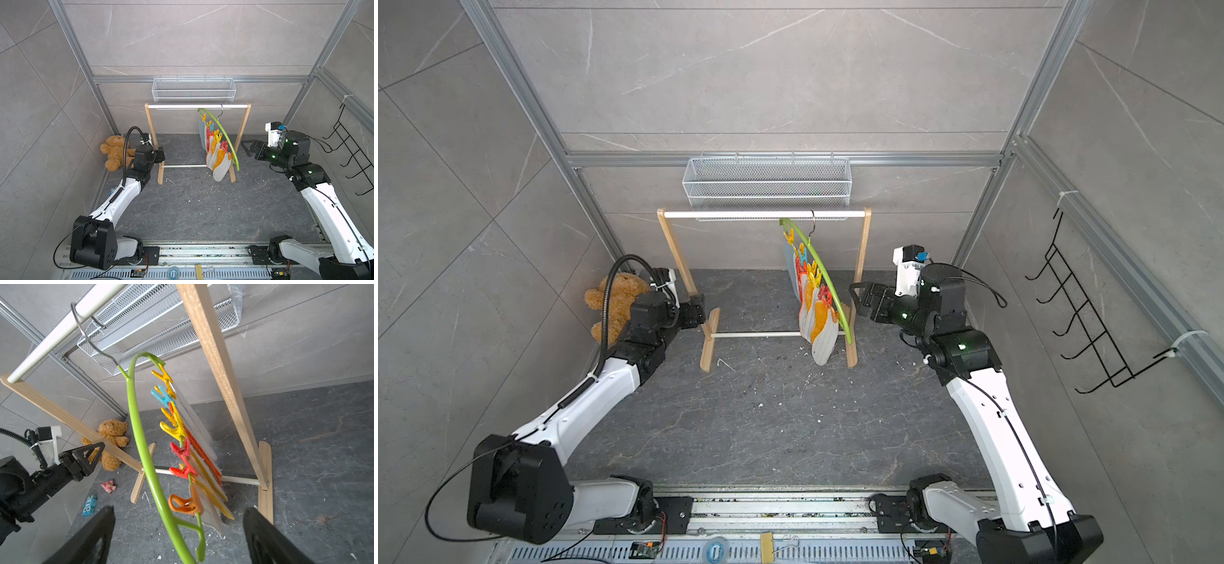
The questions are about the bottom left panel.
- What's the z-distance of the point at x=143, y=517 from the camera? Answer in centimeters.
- 51.3 centimeters.
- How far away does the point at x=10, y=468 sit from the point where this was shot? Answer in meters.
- 0.277 meters.
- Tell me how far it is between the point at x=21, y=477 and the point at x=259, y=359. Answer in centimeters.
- 63.5 centimeters.
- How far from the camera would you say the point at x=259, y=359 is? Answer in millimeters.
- 484 millimeters.
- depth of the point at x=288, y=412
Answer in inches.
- 18.8 inches.
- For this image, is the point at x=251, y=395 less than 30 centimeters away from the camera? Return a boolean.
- False
